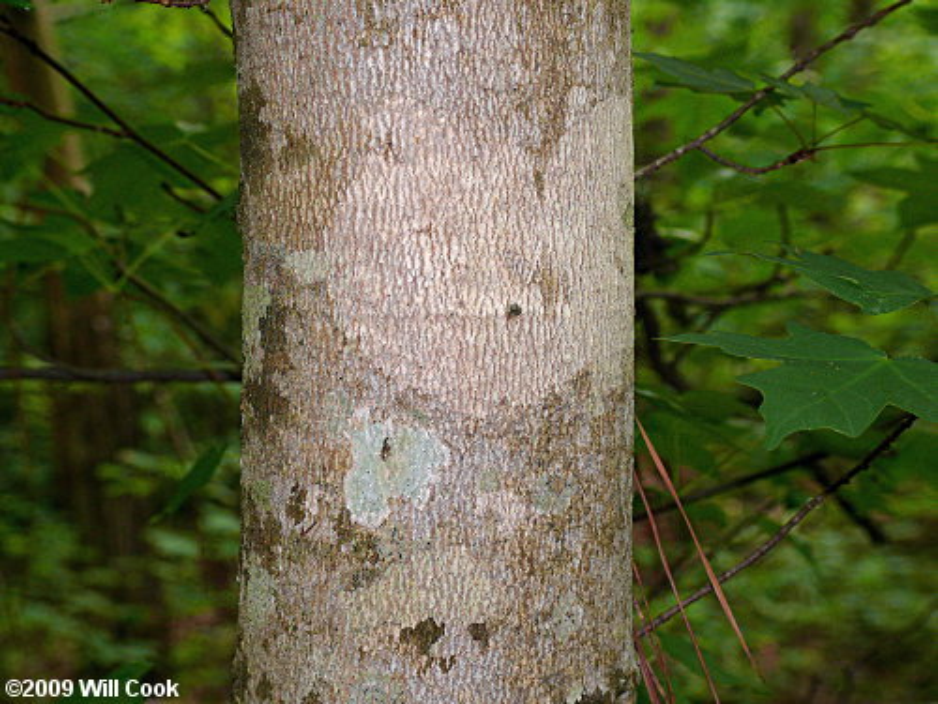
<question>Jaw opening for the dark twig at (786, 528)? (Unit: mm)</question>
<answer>5 millimetres</answer>
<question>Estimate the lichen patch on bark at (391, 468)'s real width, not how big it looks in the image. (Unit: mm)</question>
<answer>Best guess: 45 millimetres.</answer>
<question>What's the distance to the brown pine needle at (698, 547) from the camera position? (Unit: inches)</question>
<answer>Estimated at 24.0 inches.</answer>
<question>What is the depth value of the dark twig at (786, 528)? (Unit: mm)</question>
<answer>700 millimetres, roughly.</answer>
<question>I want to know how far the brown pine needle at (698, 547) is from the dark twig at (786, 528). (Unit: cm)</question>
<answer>11.1 centimetres or so.</answer>
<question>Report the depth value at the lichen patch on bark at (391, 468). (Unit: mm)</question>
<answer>It's about 519 millimetres away.</answer>
